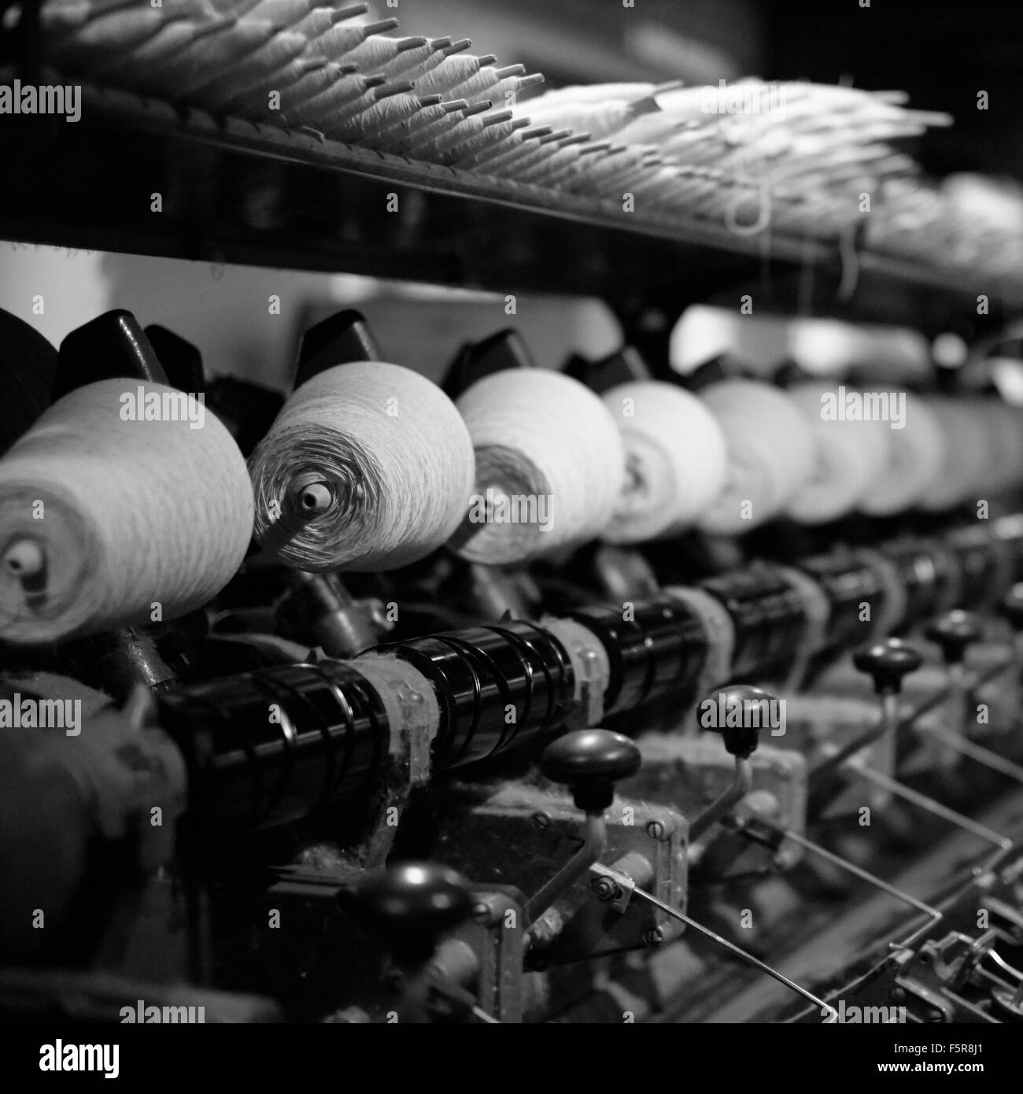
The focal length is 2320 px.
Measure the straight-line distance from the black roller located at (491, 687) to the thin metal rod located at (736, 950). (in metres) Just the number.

0.25

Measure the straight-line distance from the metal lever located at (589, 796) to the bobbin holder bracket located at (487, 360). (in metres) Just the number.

0.53

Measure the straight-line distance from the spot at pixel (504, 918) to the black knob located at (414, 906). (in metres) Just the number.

0.22

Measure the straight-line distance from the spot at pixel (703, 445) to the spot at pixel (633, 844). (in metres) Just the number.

0.49

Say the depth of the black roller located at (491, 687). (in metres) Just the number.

1.65

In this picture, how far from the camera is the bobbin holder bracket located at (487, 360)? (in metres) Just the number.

1.98

